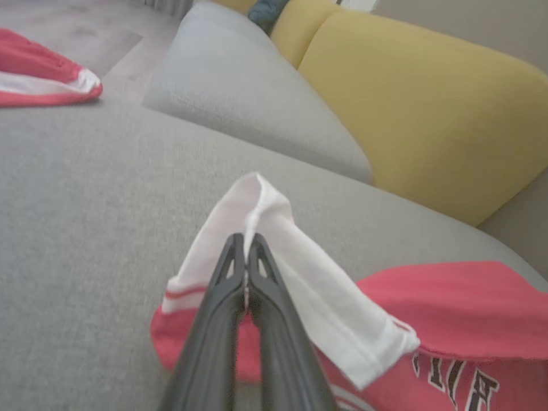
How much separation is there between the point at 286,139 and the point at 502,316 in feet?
1.56

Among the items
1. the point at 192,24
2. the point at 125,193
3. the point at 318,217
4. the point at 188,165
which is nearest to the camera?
the point at 125,193

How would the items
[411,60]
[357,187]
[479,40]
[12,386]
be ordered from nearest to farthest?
[12,386] → [357,187] → [411,60] → [479,40]

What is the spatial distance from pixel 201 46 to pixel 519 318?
2.972ft

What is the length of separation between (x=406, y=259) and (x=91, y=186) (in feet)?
1.05

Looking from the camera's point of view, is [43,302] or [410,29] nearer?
[43,302]

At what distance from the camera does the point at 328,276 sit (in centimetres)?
12.7

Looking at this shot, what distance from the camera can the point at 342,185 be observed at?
0.42 metres

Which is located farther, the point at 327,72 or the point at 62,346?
the point at 327,72

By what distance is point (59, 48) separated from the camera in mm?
1214

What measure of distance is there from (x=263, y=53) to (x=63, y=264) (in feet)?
3.91

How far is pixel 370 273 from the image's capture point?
0.27m

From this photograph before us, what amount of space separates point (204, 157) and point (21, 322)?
0.720 ft

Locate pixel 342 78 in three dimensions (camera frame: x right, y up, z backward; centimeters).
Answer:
(25.4, 47.8, -109.3)

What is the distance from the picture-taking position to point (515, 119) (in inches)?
23.76

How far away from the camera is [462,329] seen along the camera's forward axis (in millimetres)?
200

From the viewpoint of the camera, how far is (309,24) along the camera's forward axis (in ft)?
5.08

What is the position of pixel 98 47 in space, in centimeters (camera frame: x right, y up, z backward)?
(-95.5, 87.1, -143.7)

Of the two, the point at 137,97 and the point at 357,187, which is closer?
the point at 357,187

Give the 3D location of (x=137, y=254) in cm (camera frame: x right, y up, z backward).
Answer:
(-8.9, -3.2, -17.2)

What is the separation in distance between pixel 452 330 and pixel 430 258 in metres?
0.17

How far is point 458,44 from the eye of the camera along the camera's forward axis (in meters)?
0.73

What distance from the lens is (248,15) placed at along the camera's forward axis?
2.14m
